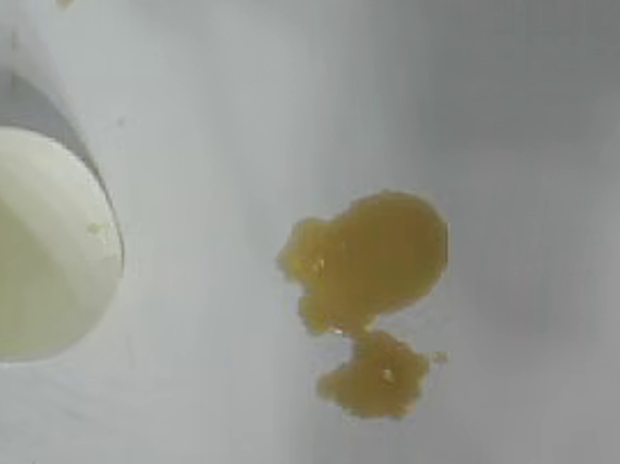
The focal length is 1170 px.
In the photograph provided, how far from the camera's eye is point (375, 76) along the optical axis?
0.979 ft

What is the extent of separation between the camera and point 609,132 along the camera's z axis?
0.268 meters

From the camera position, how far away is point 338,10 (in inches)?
11.88

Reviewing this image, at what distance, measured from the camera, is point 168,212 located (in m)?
0.343

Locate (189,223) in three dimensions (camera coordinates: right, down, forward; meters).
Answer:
(-0.035, -0.002, 0.340)

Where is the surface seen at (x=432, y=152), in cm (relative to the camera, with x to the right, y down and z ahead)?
(3.1, -2.0, 29.3)

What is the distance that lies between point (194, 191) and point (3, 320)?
0.079 meters

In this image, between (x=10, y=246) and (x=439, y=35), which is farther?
(x=10, y=246)

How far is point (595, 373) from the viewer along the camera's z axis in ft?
0.917

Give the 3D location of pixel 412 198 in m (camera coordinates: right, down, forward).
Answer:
(0.026, -0.008, 0.298)

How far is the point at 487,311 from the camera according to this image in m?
0.292

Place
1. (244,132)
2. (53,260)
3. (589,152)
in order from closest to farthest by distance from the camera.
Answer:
(589,152) < (244,132) < (53,260)

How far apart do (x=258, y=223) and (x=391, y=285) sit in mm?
44

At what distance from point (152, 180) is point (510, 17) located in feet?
0.396

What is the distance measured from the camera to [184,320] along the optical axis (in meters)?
0.346

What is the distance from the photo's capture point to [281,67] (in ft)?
1.028

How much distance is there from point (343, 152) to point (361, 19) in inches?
1.36

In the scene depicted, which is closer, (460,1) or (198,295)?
(460,1)

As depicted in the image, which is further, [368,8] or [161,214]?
[161,214]

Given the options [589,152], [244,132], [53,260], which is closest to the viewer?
[589,152]

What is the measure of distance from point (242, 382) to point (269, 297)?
2.8cm

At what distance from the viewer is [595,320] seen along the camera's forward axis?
277 millimetres
